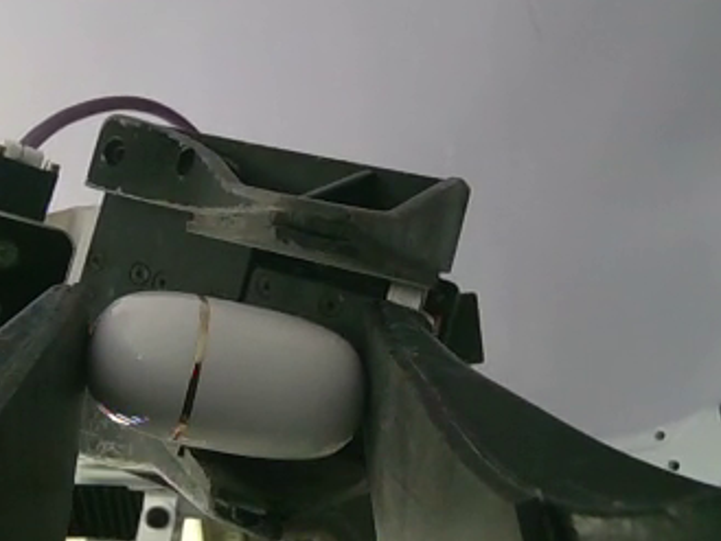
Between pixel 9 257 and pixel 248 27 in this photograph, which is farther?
pixel 248 27

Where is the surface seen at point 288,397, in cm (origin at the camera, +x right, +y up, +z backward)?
(-1.1, -1.8, -12.3)

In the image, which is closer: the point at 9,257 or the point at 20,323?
the point at 20,323

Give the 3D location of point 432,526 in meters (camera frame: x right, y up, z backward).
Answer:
(0.007, -0.025, -0.087)

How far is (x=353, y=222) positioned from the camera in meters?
0.14

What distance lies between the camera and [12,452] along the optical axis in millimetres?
87

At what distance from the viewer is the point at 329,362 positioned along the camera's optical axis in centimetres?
12.9

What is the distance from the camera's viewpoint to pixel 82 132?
0.72 metres

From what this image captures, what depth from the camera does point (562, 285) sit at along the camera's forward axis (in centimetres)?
76.8

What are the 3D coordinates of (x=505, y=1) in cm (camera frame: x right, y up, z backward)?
(10.9, 20.6, -66.1)

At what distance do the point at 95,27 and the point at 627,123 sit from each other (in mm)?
435

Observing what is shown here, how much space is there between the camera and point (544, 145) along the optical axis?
71.3cm

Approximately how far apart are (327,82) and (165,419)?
597mm

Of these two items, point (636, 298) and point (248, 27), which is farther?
point (636, 298)

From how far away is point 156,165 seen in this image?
0.706 ft

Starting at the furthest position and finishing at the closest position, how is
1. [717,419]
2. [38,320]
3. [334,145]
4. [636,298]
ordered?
[636,298], [334,145], [717,419], [38,320]

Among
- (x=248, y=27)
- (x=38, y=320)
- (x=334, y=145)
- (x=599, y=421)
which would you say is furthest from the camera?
(x=599, y=421)

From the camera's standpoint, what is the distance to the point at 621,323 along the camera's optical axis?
783mm

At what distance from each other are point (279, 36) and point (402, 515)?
0.62 meters

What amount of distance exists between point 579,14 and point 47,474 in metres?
0.64

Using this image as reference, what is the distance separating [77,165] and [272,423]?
0.66 meters

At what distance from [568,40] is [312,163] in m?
0.51

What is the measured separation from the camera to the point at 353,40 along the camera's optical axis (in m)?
0.68
